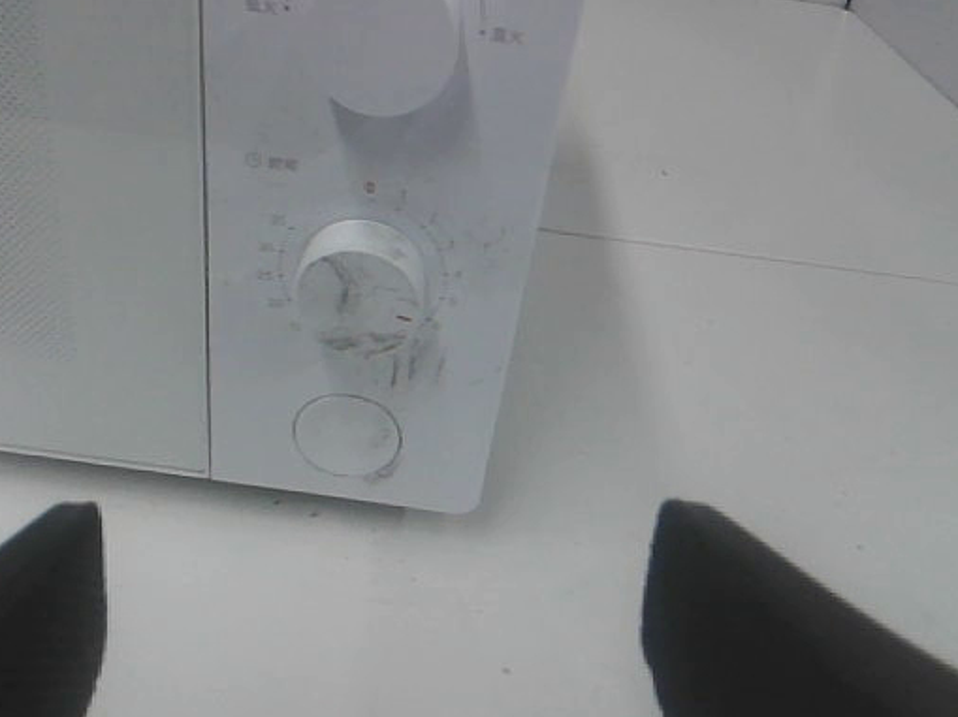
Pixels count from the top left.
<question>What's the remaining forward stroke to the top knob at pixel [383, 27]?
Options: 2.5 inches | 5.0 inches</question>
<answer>5.0 inches</answer>
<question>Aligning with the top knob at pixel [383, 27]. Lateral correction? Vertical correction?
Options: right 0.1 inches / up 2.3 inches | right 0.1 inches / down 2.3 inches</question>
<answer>right 0.1 inches / up 2.3 inches</answer>
